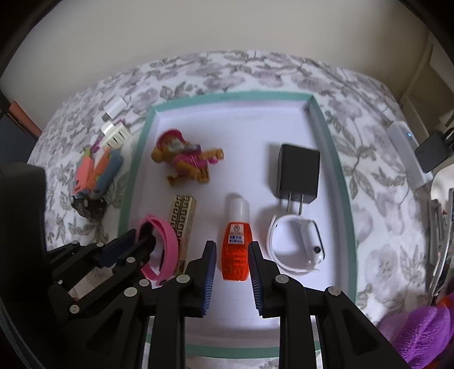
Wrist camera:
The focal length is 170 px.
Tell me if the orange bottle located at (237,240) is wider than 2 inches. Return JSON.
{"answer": false}

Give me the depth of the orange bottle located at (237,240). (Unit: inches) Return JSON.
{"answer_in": 5.8}

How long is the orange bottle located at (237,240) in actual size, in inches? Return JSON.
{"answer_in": 2.9}

